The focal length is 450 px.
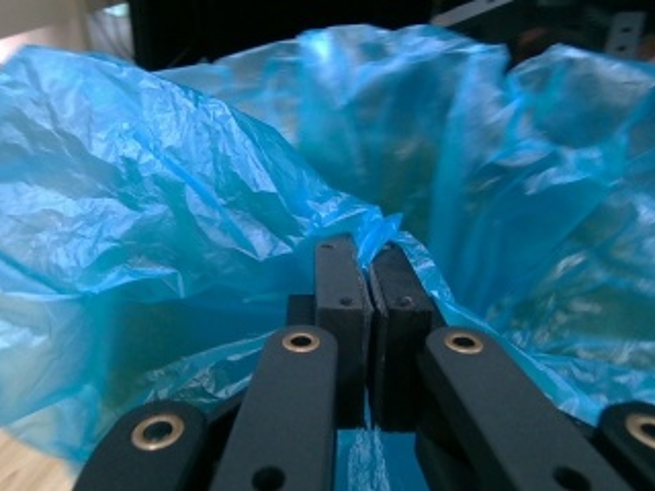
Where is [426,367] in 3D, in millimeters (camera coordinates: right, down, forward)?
(16, 19, 71)

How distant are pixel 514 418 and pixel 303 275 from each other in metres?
0.087

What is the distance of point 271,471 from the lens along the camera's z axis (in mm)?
48

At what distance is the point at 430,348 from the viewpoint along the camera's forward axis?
71 millimetres

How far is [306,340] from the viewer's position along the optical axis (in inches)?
2.91

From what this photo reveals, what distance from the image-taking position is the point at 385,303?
0.268ft

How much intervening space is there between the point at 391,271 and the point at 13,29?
6.350ft

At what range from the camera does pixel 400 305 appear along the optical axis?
0.264 ft

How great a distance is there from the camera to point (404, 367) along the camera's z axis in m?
0.080

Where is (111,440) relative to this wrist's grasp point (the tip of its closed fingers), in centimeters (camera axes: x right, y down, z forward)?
(-3.3, 1.6, -6.1)

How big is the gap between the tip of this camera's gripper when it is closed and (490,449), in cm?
6.5

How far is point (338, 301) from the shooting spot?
0.264 feet

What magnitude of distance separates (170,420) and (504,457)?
0.041m

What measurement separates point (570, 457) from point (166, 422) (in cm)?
4.8

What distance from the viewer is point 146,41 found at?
1401 millimetres

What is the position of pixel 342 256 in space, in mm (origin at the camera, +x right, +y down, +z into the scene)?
(3, 2, 99)

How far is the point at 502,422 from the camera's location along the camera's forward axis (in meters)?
0.055

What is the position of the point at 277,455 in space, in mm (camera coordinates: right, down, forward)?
(-6, 24, 50)

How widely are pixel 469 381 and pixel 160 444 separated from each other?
0.137 ft
